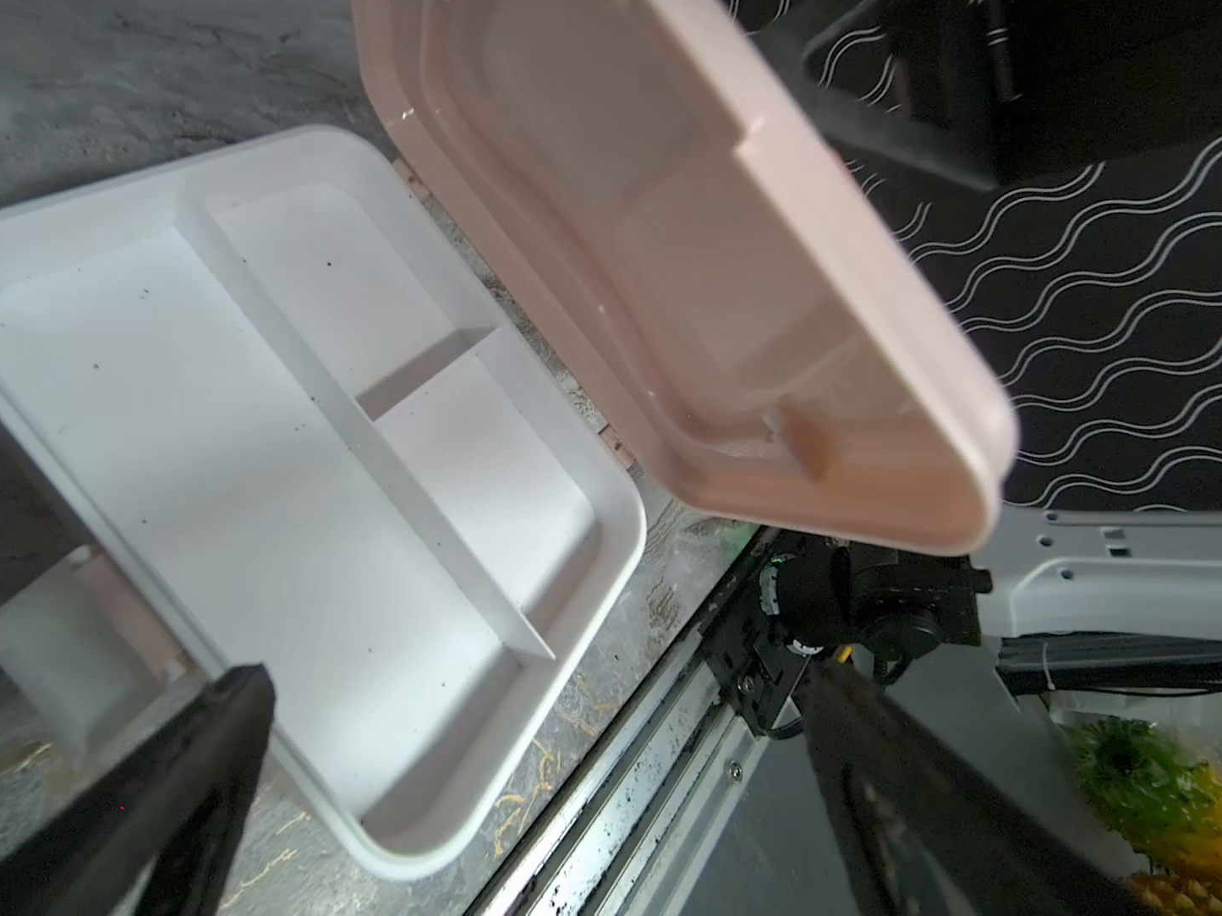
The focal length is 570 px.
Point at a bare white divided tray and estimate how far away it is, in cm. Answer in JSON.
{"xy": [221, 329], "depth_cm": 20.2}
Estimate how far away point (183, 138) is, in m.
0.339
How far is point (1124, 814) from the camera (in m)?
0.553
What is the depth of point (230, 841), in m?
0.086
